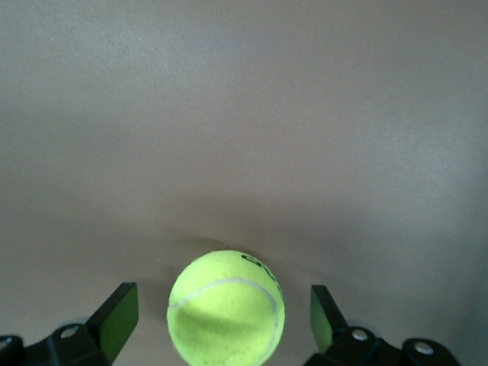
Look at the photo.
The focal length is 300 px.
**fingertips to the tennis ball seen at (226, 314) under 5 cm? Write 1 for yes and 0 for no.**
1

